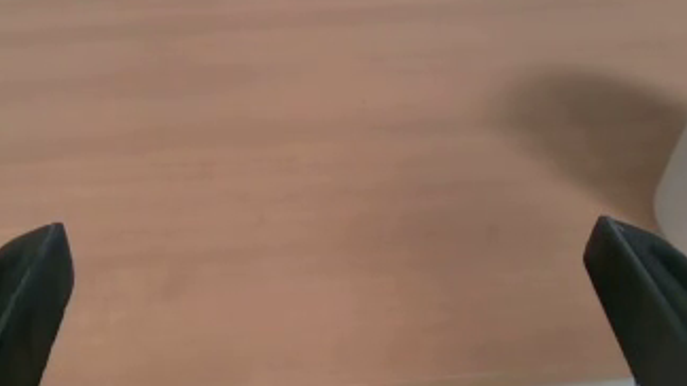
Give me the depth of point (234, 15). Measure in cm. approximately 76.0 centimeters
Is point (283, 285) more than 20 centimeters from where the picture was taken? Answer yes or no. yes
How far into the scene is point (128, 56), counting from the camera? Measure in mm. approximately 678 millimeters
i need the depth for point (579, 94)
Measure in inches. approximately 25.9 inches
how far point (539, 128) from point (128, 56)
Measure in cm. approximately 39.1 centimeters
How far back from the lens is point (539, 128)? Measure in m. approximately 0.608 meters
